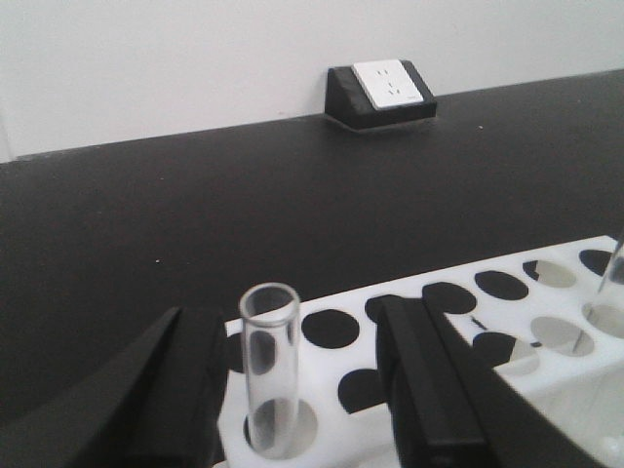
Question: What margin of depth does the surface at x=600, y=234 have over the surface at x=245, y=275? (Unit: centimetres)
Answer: 6.7 cm

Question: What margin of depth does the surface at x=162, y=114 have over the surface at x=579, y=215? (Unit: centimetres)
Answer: 14.8 cm

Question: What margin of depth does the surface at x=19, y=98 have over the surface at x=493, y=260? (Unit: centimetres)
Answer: 30.1 cm

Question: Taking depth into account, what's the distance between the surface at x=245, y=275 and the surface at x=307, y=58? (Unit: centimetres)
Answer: 41.2 cm

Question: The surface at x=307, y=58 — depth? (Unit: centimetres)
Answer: 68.2 cm

